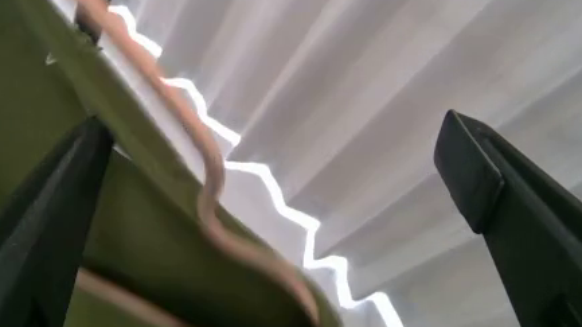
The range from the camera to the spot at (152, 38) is 1466 millimeters.
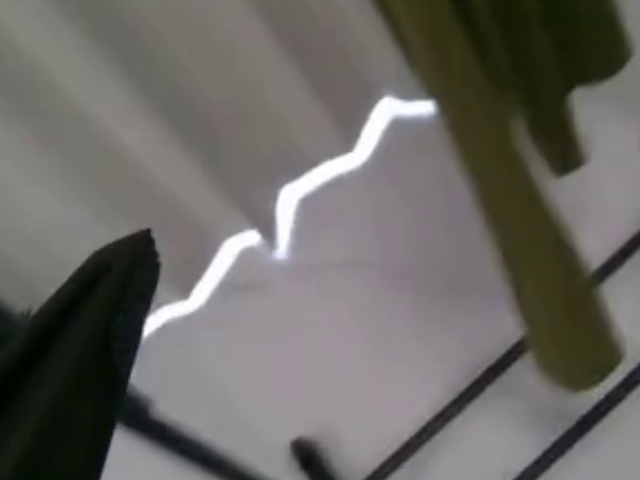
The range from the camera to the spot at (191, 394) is 1208 millimeters.
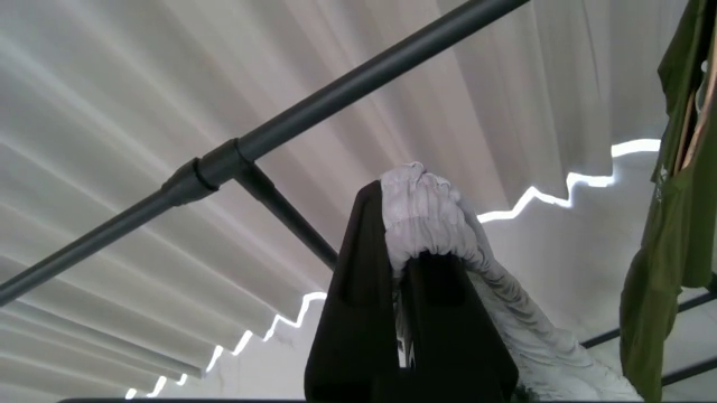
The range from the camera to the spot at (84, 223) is 1039 millimeters.
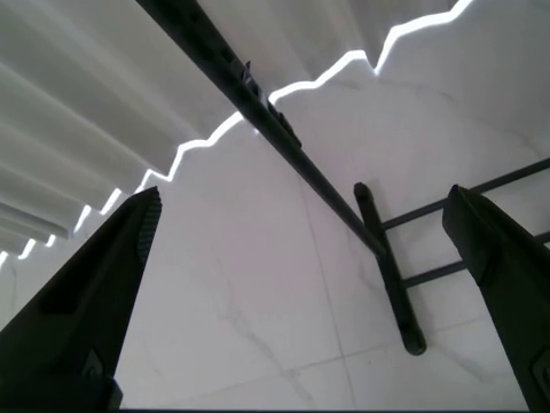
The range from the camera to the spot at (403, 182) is 891 millimeters.
